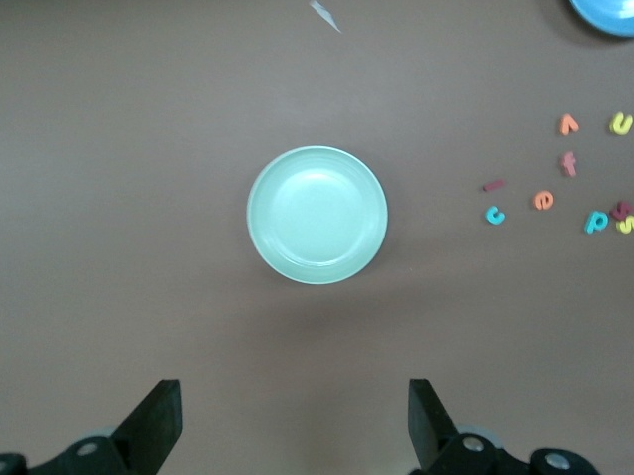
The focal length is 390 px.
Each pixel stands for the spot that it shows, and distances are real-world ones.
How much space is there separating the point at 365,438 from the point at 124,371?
408 millimetres

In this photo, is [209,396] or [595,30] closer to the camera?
[595,30]

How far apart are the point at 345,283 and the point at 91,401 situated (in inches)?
18.32

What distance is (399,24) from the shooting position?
0.526 meters

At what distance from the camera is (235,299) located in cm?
59.6

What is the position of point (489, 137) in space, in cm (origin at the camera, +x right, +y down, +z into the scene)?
(24.5, -14.2, 54.4)

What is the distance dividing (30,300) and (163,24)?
469 millimetres

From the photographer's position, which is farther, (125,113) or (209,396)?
(209,396)

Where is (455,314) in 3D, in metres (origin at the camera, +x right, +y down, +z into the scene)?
(0.212, 0.118, 0.587)

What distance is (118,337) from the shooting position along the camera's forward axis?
61.4 cm

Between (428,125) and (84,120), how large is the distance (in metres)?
0.496

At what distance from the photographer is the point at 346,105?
1.788 feet

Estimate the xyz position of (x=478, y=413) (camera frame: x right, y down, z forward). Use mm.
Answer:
(260, 283, 611)

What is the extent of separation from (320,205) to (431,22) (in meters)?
0.291

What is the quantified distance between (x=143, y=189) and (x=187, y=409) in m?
0.361

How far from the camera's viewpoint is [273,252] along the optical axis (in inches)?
22.31

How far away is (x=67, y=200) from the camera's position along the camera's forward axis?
0.581m

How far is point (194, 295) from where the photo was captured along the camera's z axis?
598mm

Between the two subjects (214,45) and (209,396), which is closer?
(214,45)

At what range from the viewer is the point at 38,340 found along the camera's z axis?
2.034 ft

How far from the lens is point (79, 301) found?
60.7 cm
